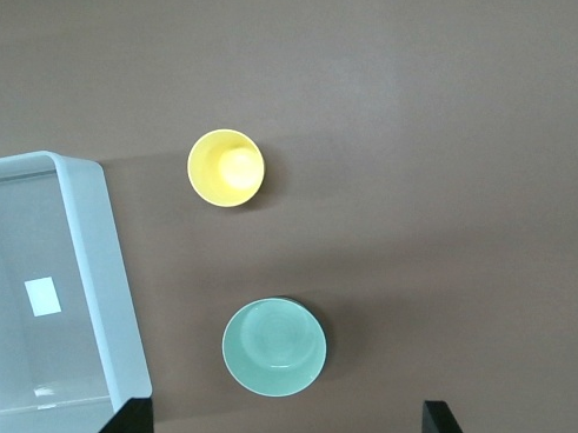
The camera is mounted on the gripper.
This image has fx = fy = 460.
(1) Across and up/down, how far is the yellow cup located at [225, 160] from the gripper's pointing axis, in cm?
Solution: left by 10.0cm, up by 11.7cm
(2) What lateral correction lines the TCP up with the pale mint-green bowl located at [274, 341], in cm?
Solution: left by 4.6cm
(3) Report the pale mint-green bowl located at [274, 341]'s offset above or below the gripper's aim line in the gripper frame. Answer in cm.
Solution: down by 10.5cm
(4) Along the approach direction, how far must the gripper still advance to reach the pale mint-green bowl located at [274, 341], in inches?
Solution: about 15.7in
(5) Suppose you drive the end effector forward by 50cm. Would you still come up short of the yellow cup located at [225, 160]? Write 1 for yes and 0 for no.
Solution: 0
